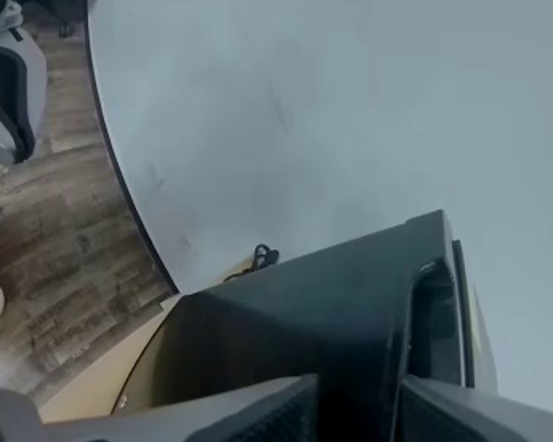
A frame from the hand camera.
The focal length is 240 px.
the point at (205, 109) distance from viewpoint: 67.5 centimeters
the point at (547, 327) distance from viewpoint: 26.8 centimeters
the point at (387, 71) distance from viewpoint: 37.3 centimeters
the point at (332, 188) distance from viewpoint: 50.8 centimeters
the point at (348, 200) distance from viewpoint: 49.5 centimeters
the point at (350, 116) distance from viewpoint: 44.0 centimeters
